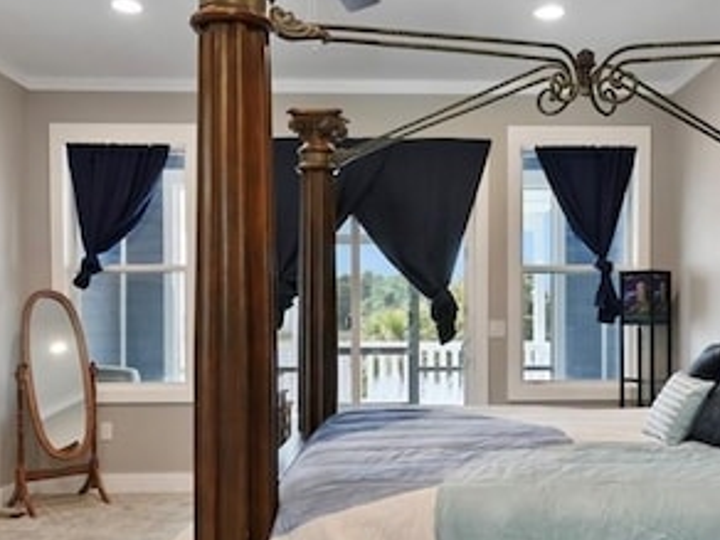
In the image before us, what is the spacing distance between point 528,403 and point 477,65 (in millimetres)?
2358

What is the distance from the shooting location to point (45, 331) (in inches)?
208

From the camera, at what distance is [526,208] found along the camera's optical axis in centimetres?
532

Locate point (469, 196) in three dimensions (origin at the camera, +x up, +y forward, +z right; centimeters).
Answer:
(52, 515, 78)

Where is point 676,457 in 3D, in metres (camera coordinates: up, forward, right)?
(-0.56, 2.15, 0.95)

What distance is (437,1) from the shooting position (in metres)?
3.85

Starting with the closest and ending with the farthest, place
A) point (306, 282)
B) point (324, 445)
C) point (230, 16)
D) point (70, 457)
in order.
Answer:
point (230, 16)
point (324, 445)
point (306, 282)
point (70, 457)

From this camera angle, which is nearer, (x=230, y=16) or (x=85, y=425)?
(x=230, y=16)

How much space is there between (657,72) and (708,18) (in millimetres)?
955

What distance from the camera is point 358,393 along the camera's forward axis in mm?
5374

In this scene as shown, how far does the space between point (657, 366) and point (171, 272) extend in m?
3.54

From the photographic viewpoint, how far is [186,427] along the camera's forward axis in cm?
528

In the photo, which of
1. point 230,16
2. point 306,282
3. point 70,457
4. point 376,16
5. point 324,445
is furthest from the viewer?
point 70,457

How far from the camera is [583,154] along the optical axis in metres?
5.15

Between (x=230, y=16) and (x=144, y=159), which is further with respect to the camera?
(x=144, y=159)

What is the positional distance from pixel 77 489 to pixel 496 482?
4.16 metres

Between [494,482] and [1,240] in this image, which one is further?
[1,240]

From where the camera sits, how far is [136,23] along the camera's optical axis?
14.0 feet

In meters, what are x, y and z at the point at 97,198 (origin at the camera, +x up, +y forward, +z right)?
(0.50, 5.35, -1.80)

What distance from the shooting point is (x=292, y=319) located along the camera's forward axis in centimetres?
542

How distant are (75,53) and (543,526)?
166 inches

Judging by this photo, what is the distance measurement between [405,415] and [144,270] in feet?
10.1

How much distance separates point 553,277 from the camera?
532 cm
